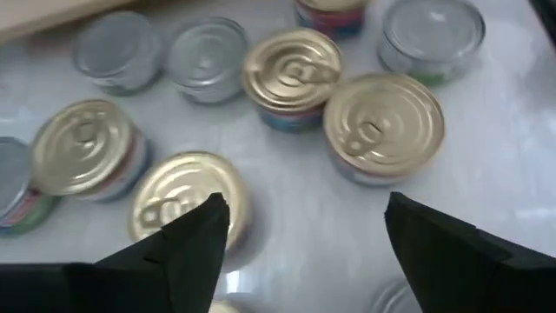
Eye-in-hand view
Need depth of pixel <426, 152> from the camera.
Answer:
20.0 centimetres
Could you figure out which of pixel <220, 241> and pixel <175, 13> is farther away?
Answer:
pixel <175, 13>
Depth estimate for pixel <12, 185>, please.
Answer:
24.0 centimetres
